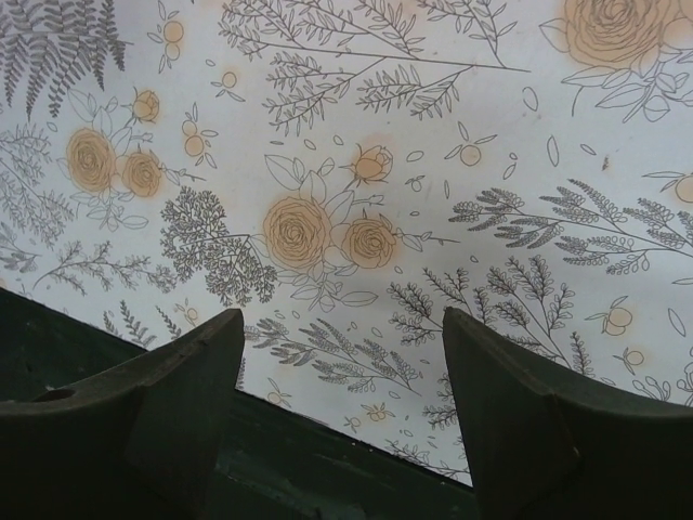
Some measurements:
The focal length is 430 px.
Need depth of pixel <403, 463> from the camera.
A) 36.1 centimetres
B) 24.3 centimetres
B

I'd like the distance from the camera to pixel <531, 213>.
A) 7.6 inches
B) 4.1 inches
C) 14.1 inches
A

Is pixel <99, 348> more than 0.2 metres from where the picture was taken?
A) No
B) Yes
B

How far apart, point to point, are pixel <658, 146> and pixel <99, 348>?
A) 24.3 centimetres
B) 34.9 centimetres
B

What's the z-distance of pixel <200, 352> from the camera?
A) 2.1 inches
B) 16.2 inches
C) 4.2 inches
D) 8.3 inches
C

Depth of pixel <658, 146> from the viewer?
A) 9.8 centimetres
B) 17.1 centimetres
B

